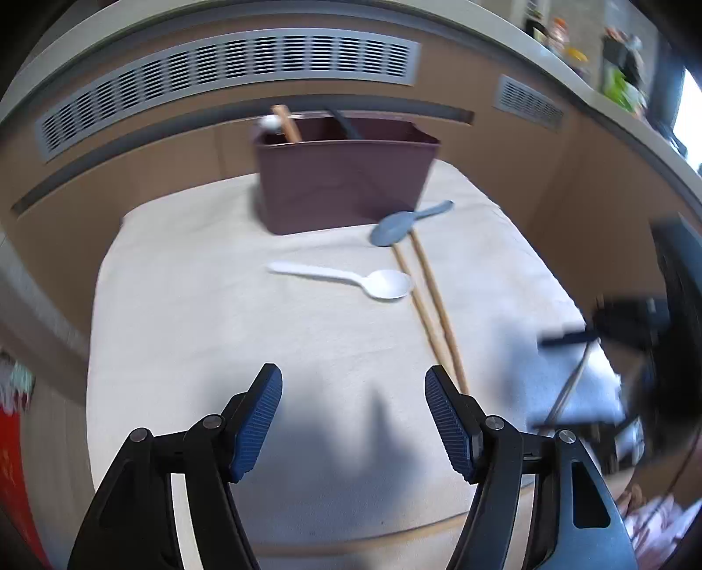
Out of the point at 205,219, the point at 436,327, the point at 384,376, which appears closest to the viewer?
the point at 384,376

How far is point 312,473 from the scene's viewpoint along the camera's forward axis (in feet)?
0.488

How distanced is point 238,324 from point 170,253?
0.134 meters

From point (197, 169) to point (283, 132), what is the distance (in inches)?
6.92

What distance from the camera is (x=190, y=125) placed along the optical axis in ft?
0.875

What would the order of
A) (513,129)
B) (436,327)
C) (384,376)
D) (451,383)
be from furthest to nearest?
(513,129), (436,327), (384,376), (451,383)

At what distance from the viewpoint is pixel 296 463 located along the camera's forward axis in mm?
152

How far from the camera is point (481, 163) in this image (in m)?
0.489

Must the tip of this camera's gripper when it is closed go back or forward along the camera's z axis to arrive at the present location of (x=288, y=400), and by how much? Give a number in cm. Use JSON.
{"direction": "forward", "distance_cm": 4.8}

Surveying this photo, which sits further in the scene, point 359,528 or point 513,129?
point 513,129

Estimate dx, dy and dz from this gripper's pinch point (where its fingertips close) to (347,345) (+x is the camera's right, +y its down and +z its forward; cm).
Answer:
(-0.3, 0.4, 7.9)

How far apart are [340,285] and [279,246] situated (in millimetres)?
79

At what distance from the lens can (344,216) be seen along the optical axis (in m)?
0.282

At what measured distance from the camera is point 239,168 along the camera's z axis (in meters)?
0.347

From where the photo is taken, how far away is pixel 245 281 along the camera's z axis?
0.772ft

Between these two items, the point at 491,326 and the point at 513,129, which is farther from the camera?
the point at 513,129

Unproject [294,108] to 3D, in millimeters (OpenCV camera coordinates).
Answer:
(-81, -268, 311)

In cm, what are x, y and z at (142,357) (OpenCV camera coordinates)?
(-18.0, 5.2, 17.7)

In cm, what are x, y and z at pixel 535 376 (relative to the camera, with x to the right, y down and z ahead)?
(17.3, 7.5, 20.4)

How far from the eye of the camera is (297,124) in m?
0.244

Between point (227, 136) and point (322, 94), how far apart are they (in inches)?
5.75

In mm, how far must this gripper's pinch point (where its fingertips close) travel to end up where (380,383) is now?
73

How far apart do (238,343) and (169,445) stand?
141 mm

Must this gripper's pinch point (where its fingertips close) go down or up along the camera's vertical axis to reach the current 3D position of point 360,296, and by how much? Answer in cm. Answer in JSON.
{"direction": "up", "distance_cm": 3.5}

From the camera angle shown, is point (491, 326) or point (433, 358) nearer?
point (433, 358)

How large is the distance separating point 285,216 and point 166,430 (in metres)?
0.224

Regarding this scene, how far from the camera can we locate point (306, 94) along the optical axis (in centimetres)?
29.5
